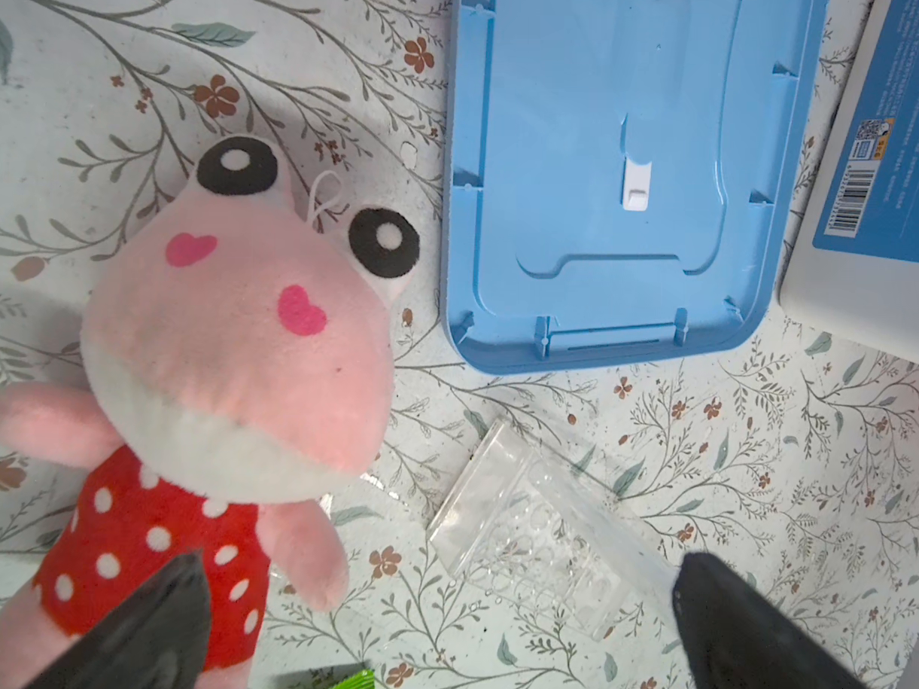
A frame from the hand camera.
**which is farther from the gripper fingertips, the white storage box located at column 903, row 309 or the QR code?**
The QR code.

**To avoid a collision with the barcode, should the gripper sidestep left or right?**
Left.

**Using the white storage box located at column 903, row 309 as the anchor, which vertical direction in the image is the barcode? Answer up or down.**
Up.

